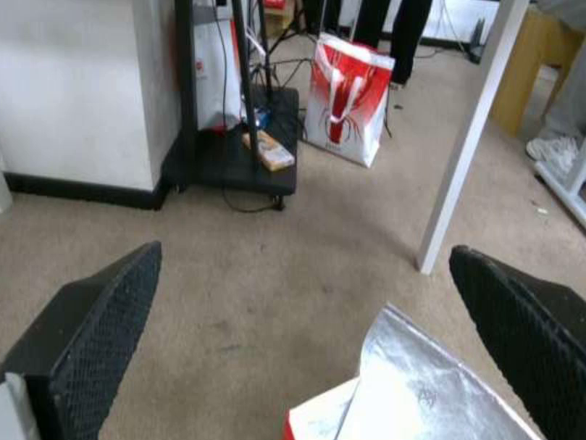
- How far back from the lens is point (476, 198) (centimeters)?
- 130.4 cm
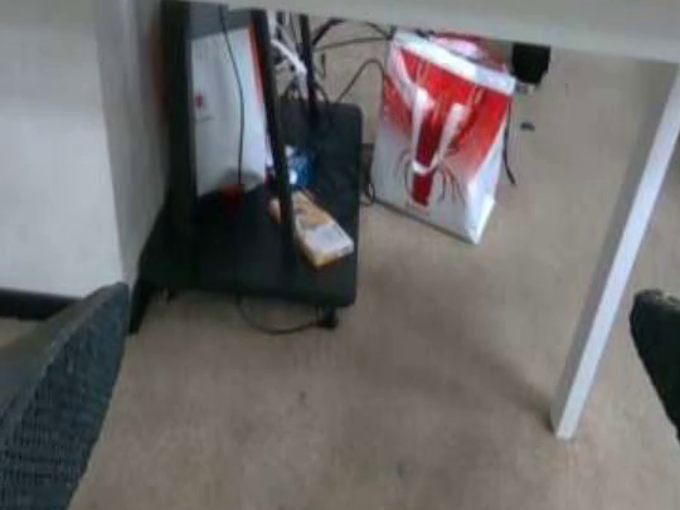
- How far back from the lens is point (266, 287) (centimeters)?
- 113.6 cm
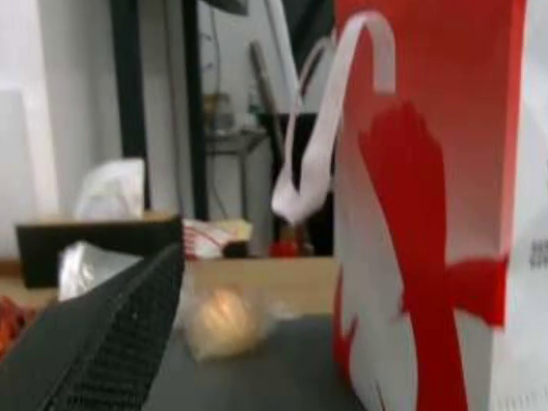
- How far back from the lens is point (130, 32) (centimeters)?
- 97.1 cm
